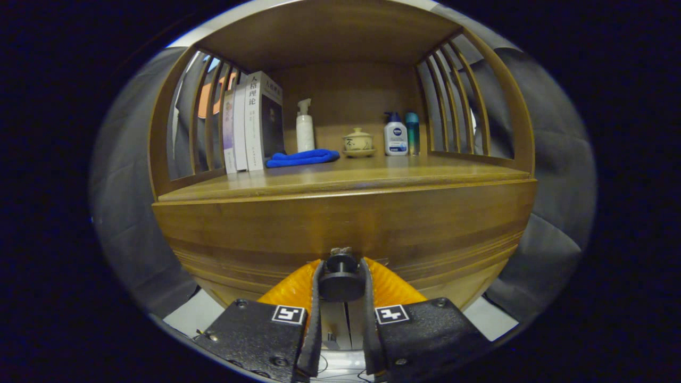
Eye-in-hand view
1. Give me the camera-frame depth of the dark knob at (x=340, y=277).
~99 mm.
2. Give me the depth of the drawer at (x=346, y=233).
~130 mm.
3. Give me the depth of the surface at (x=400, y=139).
~407 mm.
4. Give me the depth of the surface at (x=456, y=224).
~129 mm.
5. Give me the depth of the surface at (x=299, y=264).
~139 mm.
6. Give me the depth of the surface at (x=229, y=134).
~290 mm.
